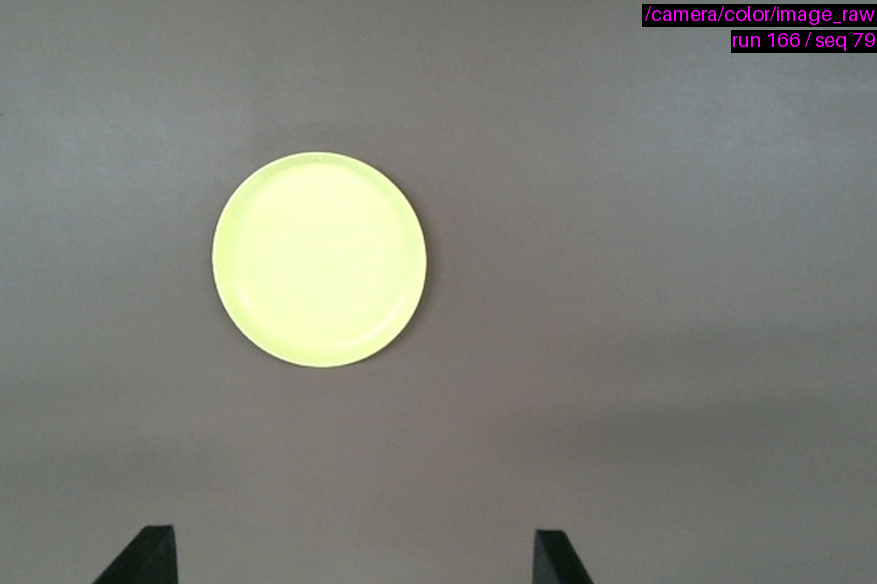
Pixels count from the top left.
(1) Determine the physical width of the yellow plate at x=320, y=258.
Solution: 18.5 centimetres
